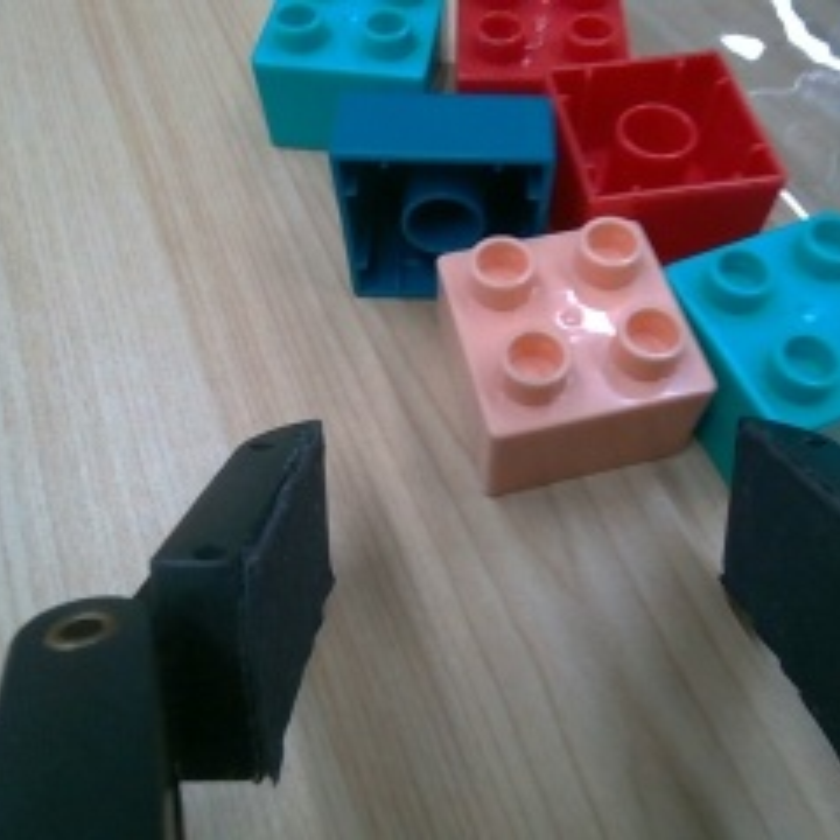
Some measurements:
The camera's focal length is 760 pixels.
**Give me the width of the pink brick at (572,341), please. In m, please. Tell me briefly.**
Approximately 0.030 metres.

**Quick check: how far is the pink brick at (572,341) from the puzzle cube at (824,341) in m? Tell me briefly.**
Looks like 0.034 metres.

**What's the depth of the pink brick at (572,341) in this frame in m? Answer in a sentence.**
Its depth is about 0.104 metres.

